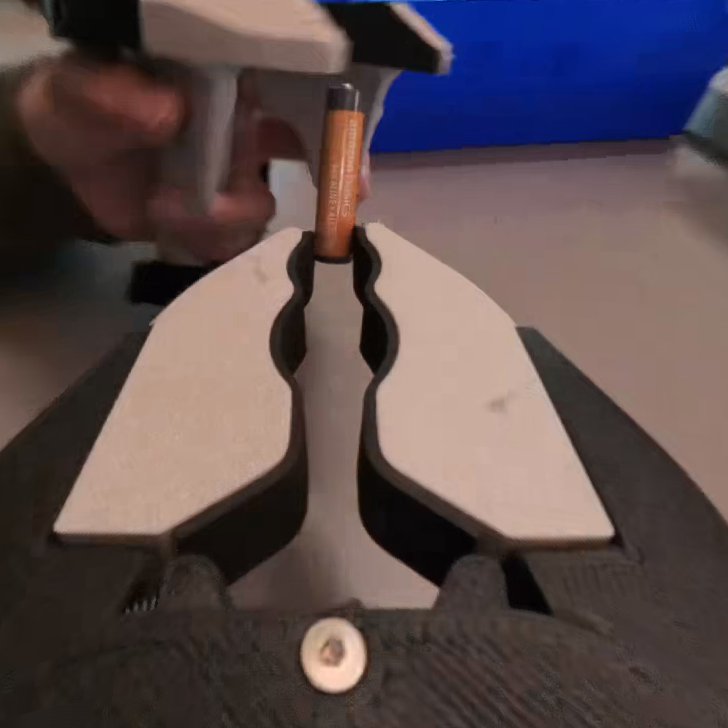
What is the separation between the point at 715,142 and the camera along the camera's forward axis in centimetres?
40.7

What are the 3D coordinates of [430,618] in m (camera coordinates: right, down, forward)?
(0.006, 0.023, 0.058)

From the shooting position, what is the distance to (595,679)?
0.182ft

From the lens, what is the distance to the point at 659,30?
330mm

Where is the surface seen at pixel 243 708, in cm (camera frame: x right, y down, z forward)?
(-1.0, 2.8, 5.2)

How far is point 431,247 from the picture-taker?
0.30m

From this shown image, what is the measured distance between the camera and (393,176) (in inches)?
13.70

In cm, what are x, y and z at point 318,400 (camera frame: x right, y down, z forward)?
(-1.9, 1.1, 22.6)

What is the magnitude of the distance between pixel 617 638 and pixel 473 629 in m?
0.01

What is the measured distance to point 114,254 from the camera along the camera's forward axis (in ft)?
0.91

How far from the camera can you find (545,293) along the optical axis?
280mm

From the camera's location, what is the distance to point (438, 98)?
0.34 meters

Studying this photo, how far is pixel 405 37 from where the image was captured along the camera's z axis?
0.407 feet
